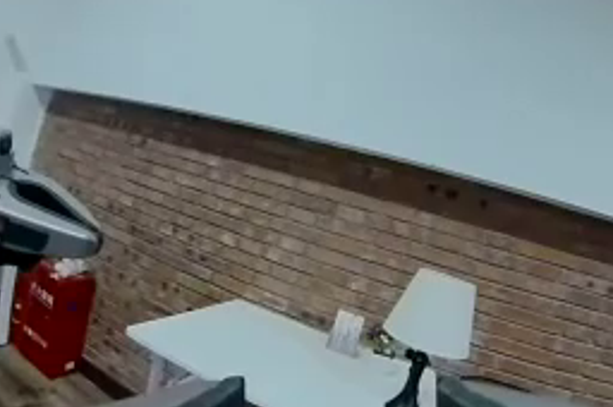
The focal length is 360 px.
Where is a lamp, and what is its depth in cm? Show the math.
Location: (429, 317)
Edge pixels: (384, 325), (451, 359)
Span in pixels = √((451 - 384)² + (359 - 325)²) = 75 px
True span ≈ 16.9 cm
Depth = focal length · true span / span in pixels = 360 · 16.9 / 75 = 81.1 cm
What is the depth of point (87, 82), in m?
1.636
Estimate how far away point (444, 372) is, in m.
1.179
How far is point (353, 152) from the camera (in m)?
1.377
